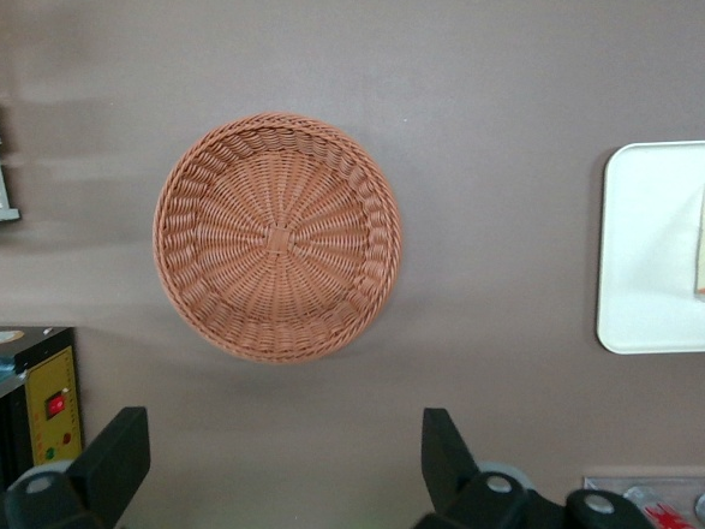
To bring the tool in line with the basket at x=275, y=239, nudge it left.
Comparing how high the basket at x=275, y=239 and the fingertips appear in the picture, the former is higher.
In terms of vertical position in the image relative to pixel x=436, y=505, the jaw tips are further up.
